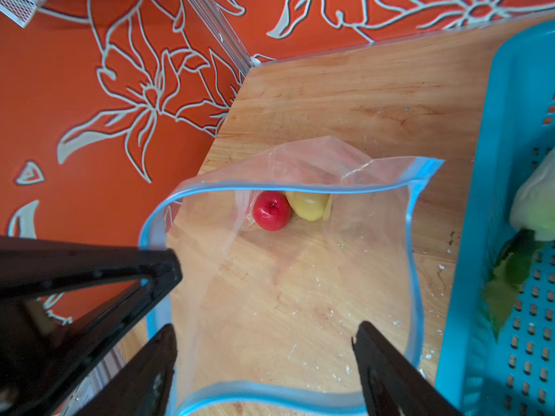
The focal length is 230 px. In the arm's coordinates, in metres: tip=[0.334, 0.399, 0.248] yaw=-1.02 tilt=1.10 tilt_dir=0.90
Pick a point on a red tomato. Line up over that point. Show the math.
Red tomato: pixel (271, 210)
Spot straight below the gripper: (381, 340)
Offset right in the picture ≈ -0.108 m
Offset up in the picture ≈ 0.161 m
Picture right, in the arm's axes = (cos(yaw), sin(yaw)) = (cos(-1.02), sin(-1.02)) = (0.523, -0.852)
Picture up, in the arm's axes = (-sin(yaw), cos(yaw)) = (0.852, 0.523)
Move = offset right × picture right + offset up × picture up = -0.108 × (0.523, -0.852) + 0.161 × (0.852, 0.523) = (0.081, 0.176) m
Target = tip + move = (0.334, 0.399) + (0.081, 0.176) = (0.415, 0.575) m
Distance to move = √(0.081² + 0.176²) = 0.194 m
Lined up to begin with (within 0.02 m)? 0.194 ≥ 0.02, so no
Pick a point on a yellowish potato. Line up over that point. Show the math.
Yellowish potato: pixel (307, 207)
Spot straight below the gripper: (381, 340)
Offset right in the picture ≈ -0.051 m
Offset up in the picture ≈ 0.152 m
Picture right, in the arm's axes = (cos(yaw), sin(yaw)) = (cos(-1.02), sin(-1.02)) = (0.523, -0.852)
Picture up, in the arm's axes = (-sin(yaw), cos(yaw)) = (0.852, 0.523)
Move = offset right × picture right + offset up × picture up = -0.051 × (0.523, -0.852) + 0.152 × (0.852, 0.523) = (0.103, 0.123) m
Target = tip + move = (0.334, 0.399) + (0.103, 0.123) = (0.437, 0.522) m
Distance to move = √(0.103² + 0.123²) = 0.160 m
Lined up to begin with (within 0.02 m)? 0.160 ≥ 0.02, so no
